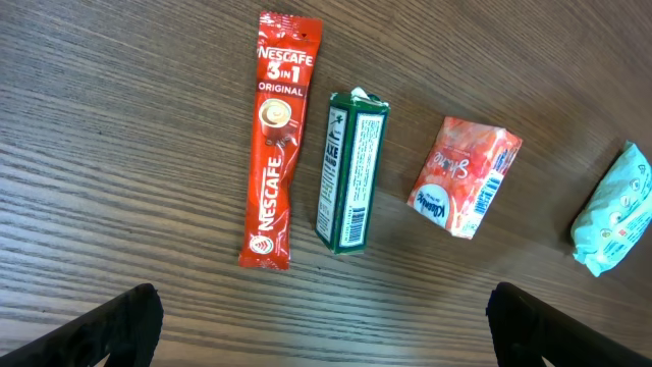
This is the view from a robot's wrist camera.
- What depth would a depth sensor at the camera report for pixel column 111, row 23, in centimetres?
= 15.6
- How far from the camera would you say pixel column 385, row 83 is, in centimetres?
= 21.8
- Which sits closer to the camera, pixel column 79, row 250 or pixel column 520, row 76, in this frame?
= pixel column 79, row 250
